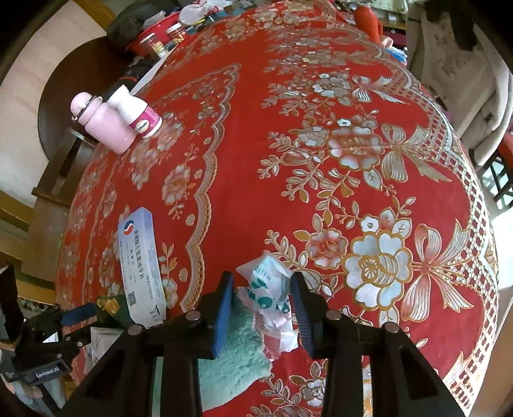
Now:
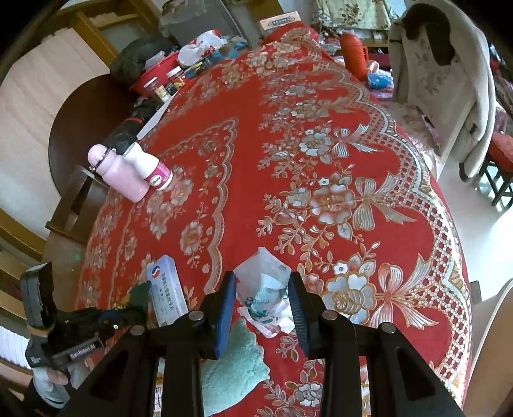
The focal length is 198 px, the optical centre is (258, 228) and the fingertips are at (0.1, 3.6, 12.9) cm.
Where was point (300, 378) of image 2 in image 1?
[310, 372]
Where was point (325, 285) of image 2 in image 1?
[349, 245]
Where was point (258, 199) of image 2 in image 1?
[261, 137]
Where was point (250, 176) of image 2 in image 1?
[252, 114]
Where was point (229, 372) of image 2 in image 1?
[216, 366]
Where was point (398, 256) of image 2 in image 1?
[435, 218]
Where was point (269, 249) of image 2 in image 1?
[274, 194]
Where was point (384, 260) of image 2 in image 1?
[421, 220]
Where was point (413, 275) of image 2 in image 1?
[451, 243]
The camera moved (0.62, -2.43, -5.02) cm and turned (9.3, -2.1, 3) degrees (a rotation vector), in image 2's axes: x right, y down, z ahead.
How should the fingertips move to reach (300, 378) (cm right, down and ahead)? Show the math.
In image 1: (310, 372)
Lens distortion: too large to triangulate
Depth ≈ 13.5 cm
Right of the camera ≈ 3.7 cm
Down from the camera ≈ 13.3 cm
Offset = (right, down, depth) - fingertips = (3.7, 13.3, 13.5) - (0.1, 3.6, 12.9) = (3.6, 9.7, 0.6) cm
Between the fingers? no
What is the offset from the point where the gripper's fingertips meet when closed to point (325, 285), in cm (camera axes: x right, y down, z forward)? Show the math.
In image 1: (349, 245)
Lens distortion: small
Without the rotation = (349, 245) rotated by (-9.3, 2.1, -3) degrees = (362, 273)
Disparity in x = 362 - 325 = 37 px
Pixels from centre = 362 - 258 = 104 px
Depth = (focal length * move right - pixels from centre * move ahead) / disparity = (198 * 0.62 - 104 * (-5.02)) / 37 = (122.76 - (-522.08)) / 37 = 644.84 / 37 = 17.4 cm
Right of the camera ≈ 6.3 cm
Down from the camera ≈ 5.4 cm
Offset = (right, down, depth) - fingertips = (6.3, 5.4, 17.4) - (0.1, 3.6, 12.9) = (6.2, 1.8, 4.5) cm
Between the fingers? no
